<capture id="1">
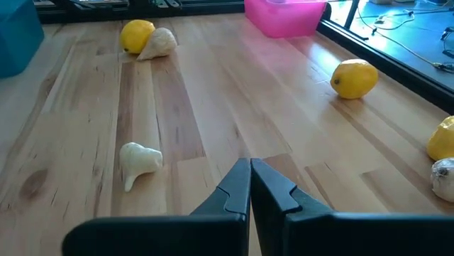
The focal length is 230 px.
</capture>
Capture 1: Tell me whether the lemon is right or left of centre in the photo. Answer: right
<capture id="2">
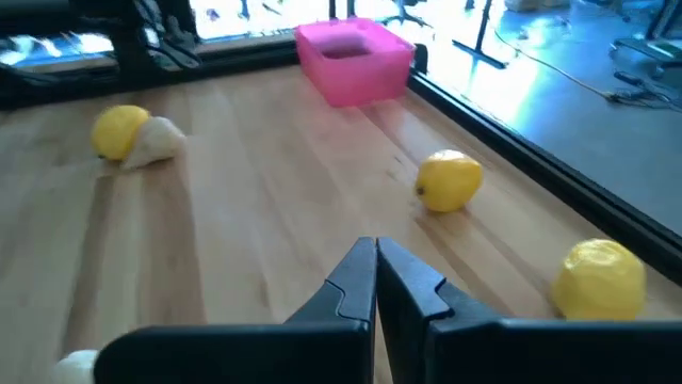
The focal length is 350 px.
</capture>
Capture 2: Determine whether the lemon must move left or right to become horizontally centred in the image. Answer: right
